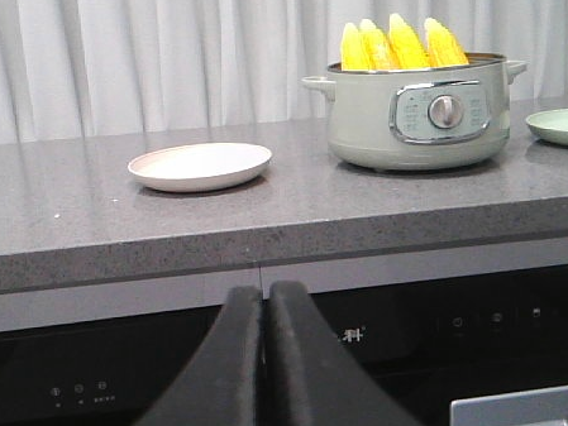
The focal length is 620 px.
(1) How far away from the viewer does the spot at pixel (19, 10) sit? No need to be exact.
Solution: Approximately 45 inches
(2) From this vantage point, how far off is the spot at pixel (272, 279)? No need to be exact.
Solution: Approximately 27 inches
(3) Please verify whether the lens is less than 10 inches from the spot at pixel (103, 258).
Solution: No
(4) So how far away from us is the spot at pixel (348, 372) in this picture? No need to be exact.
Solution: Approximately 3 inches
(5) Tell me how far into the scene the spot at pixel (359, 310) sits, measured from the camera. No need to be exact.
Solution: Approximately 28 inches
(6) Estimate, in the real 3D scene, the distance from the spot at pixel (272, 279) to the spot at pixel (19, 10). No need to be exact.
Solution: Approximately 31 inches
